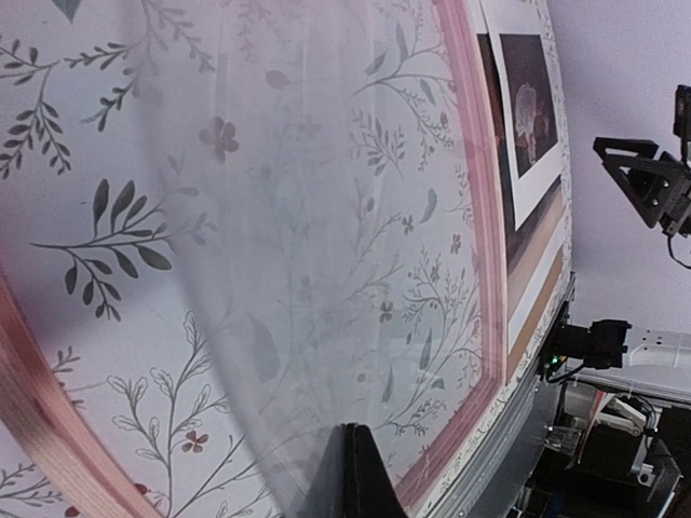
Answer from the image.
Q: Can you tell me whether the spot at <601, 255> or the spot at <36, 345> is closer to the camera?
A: The spot at <36, 345>
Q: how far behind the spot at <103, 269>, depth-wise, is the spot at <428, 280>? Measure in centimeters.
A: 14.2 centimeters
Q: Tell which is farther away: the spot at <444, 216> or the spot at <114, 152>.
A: The spot at <444, 216>
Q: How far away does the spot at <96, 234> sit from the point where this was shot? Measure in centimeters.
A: 10.2 centimeters
